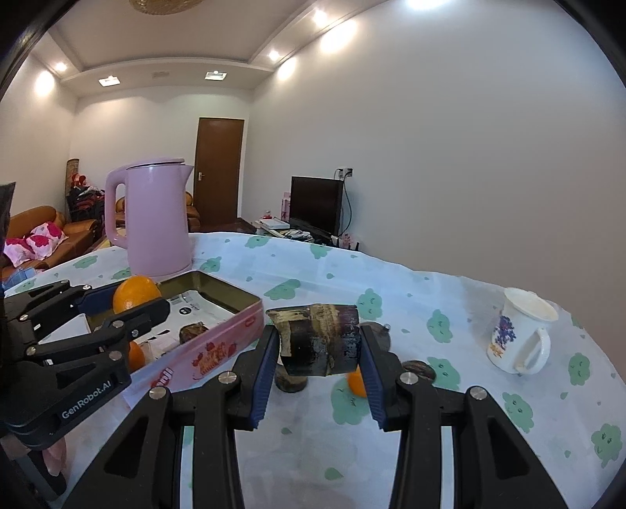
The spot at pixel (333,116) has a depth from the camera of 6 feet.
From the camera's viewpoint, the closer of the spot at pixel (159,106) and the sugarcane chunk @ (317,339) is the sugarcane chunk @ (317,339).
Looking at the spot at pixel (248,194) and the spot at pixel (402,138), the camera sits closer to the spot at pixel (402,138).
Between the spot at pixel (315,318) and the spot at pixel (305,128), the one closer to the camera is the spot at pixel (315,318).
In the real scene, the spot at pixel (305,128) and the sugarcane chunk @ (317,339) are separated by 9 feet, point to point.
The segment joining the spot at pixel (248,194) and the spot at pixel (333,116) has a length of 8 feet.
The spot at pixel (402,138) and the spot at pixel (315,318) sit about 5 feet from each other.
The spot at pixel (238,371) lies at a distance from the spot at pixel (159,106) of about 16 feet.
